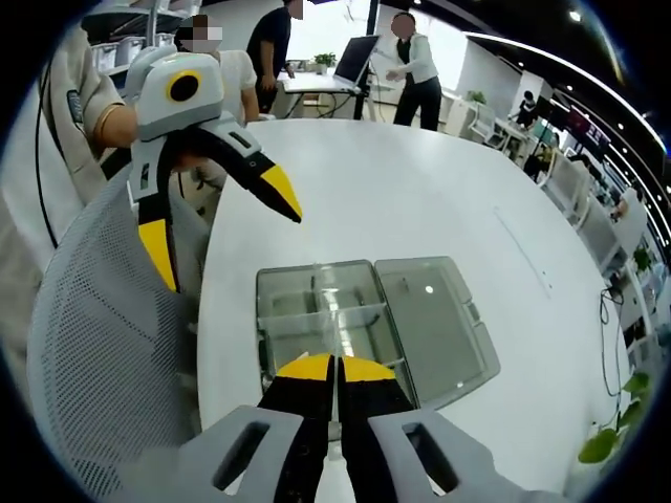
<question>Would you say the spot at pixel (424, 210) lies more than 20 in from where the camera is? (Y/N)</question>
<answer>N</answer>
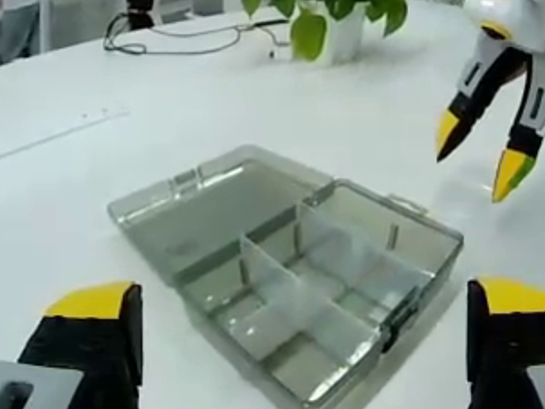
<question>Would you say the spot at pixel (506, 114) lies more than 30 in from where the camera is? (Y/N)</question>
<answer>N</answer>
